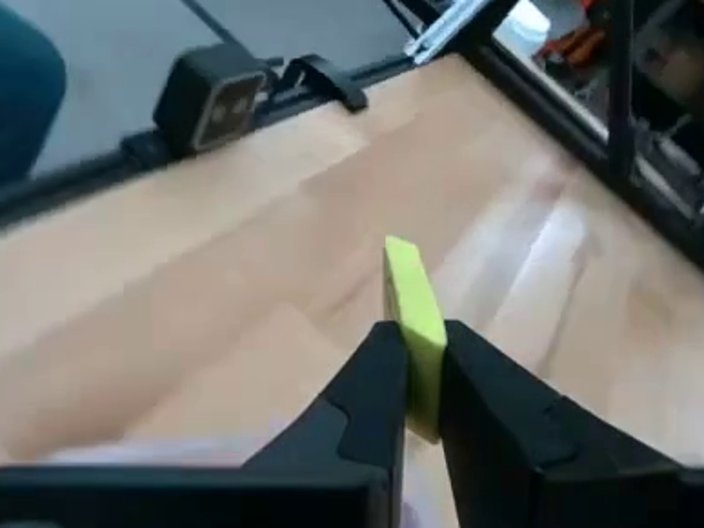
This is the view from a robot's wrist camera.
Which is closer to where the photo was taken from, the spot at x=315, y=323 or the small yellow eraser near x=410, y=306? small yellow eraser near x=410, y=306
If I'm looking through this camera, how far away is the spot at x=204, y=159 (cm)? 31.5
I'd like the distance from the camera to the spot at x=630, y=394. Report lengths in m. 0.399
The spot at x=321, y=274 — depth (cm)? 31.0
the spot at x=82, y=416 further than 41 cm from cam No
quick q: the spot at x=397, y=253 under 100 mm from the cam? No
